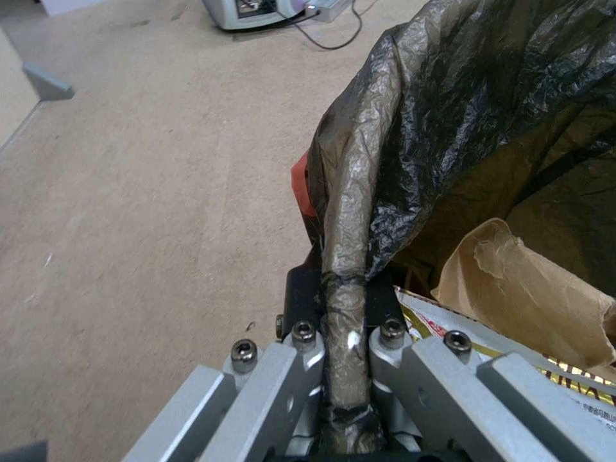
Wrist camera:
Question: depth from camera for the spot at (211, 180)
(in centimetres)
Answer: about 84.6 centimetres

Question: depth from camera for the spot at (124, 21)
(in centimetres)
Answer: about 158.3 centimetres

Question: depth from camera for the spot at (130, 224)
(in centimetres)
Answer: about 78.8 centimetres

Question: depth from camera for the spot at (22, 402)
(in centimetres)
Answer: about 56.9 centimetres

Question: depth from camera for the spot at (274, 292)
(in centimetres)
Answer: about 64.0 centimetres

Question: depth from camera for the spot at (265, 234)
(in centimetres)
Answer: about 72.6 centimetres

